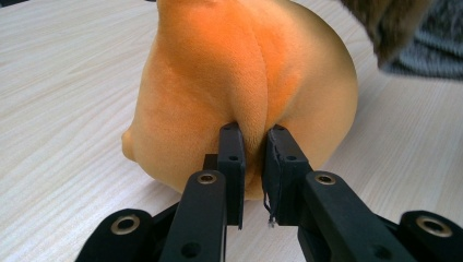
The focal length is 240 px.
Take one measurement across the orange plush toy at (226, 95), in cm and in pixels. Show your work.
Physical size ≈ 10.9 cm
Edges: (140, 87), (355, 108)
Apparent size = √((355 − 140)² + (108 − 87)²) = 216 px
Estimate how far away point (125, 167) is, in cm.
18.3
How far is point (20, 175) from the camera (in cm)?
17.2
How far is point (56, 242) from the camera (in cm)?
14.8
